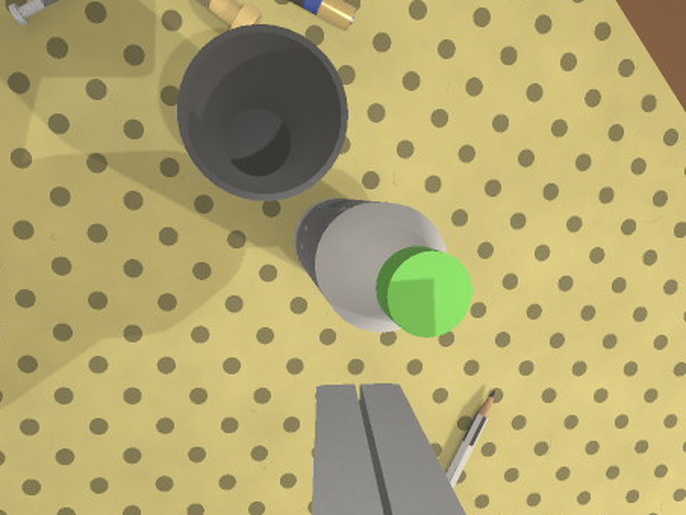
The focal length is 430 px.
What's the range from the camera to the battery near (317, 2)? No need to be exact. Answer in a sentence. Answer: The camera sees the battery near (317, 2) at a depth of 262 millimetres.
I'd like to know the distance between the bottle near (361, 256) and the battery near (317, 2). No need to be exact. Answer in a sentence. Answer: The segment joining the bottle near (361, 256) and the battery near (317, 2) has a length of 182 millimetres.
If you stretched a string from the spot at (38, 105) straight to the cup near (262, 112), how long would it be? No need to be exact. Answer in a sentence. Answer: The cup near (262, 112) lies at a distance from the spot at (38, 105) of about 138 millimetres.
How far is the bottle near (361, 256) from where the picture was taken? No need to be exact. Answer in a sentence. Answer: The bottle near (361, 256) appears at a camera distance of 171 millimetres.
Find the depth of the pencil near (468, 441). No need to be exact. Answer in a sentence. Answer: Looking through the camera, the pencil near (468, 441) is about 340 millimetres away.
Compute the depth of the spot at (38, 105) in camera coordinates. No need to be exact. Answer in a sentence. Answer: From the viewpoint of this photo, the spot at (38, 105) is 246 millimetres away.
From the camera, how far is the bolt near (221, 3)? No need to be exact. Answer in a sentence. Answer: Relative to the camera, the bolt near (221, 3) sits at a depth of 246 millimetres.
